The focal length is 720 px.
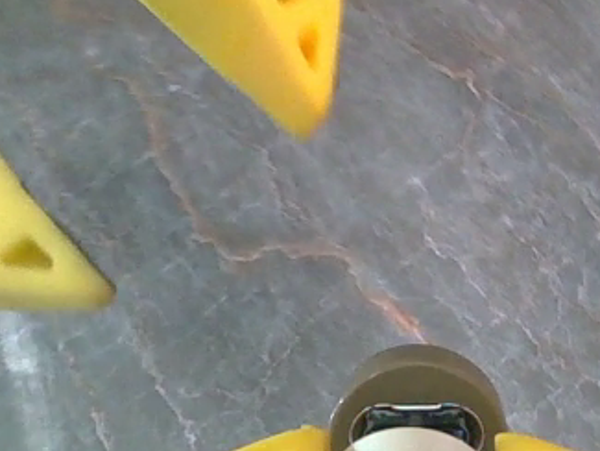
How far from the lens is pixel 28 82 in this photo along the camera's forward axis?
1.042ft

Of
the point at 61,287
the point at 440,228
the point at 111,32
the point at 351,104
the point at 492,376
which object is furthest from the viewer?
the point at 111,32

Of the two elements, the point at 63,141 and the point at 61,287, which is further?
the point at 63,141

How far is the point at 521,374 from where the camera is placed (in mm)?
255

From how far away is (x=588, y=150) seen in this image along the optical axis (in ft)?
0.92

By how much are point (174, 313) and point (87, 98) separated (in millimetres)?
100

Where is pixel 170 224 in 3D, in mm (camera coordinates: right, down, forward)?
(-48, -1, 290)

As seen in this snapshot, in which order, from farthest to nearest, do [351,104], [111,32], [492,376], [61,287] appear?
[111,32] > [351,104] > [492,376] > [61,287]

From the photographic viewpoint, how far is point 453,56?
30.1 cm

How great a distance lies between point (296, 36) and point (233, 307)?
16.0 centimetres

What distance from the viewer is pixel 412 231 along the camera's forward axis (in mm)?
277

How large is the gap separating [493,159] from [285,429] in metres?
0.13

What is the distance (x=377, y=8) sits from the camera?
0.31 metres

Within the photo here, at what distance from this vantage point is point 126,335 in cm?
27.7

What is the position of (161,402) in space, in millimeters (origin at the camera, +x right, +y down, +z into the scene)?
(-47, 62, 267)

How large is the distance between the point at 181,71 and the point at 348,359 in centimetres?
14.0

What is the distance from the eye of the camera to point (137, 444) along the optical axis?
263 mm

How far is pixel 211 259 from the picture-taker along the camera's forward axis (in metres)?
0.28

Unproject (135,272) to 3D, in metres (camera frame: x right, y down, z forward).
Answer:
(-0.060, 0.017, 0.285)

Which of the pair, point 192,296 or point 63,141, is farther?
point 63,141

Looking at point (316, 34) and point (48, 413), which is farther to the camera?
point (48, 413)
